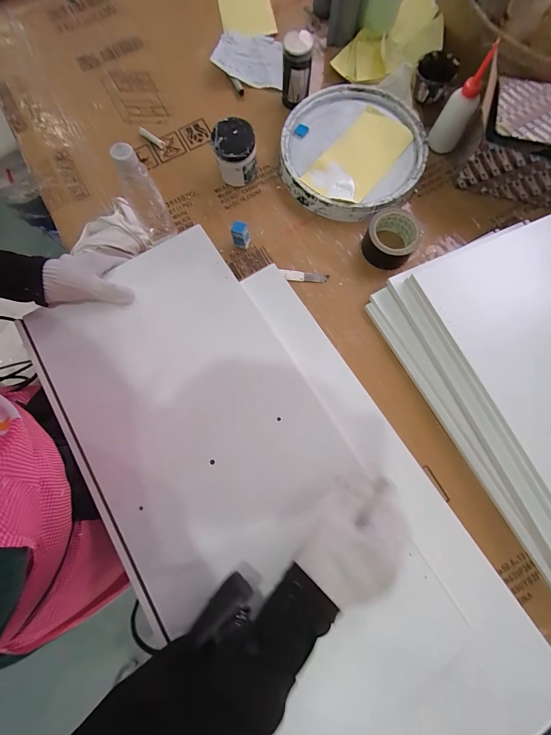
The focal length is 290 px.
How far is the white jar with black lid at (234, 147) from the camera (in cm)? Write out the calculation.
Edge pixels: (227, 117), (246, 185)
Physical span ≈ 13.9 cm
Span in the image = sqrt((246 - 227)^2 + (185 - 117)^2) = 71 px
Depth = focal length * physical span / span in the image = 290 * 13.9 / 71 = 56.8 cm
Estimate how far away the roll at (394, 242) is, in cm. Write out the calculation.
Edge pixels: (391, 207), (391, 270)
Physical span ≈ 11.8 cm
Span in the image = 270 - 207 = 63 px
Depth = focal length * physical span / span in the image = 290 * 11.8 / 63 = 54.3 cm
